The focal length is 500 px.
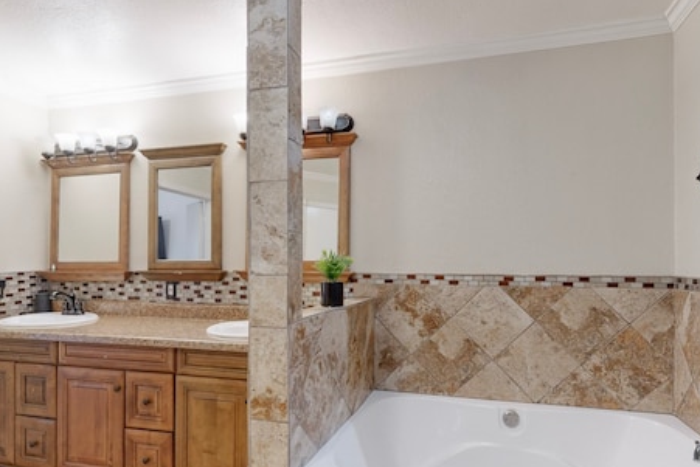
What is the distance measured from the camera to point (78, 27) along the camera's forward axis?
246 centimetres

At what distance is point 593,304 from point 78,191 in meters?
3.27

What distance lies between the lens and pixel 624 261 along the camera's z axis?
265 centimetres

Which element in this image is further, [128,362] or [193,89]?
[193,89]

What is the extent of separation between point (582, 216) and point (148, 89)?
2.72 metres

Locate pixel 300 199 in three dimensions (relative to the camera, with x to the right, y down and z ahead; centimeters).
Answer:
(-18, -12, 175)

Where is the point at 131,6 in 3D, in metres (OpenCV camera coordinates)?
(-1.02, -1.05, 2.29)

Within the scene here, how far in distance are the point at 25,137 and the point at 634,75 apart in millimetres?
3661

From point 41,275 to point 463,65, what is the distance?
121 inches

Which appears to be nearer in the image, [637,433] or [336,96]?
[637,433]

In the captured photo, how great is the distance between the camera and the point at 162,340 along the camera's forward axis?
238cm

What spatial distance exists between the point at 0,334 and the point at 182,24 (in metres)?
1.92

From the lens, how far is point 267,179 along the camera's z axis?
1.62m

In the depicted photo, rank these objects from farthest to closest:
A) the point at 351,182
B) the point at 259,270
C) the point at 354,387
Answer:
the point at 351,182, the point at 354,387, the point at 259,270

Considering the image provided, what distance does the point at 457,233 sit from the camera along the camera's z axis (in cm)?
282

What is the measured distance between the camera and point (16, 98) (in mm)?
3209

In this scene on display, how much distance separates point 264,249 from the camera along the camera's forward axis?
5.28ft

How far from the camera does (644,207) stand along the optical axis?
2.65 m

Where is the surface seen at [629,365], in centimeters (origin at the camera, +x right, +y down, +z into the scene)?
(137, 66, 263)

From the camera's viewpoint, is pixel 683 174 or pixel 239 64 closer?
pixel 683 174

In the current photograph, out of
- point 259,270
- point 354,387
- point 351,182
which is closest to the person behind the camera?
point 259,270

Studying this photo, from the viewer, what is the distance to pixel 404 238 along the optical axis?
2.88 m

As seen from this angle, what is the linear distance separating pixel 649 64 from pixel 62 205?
142 inches
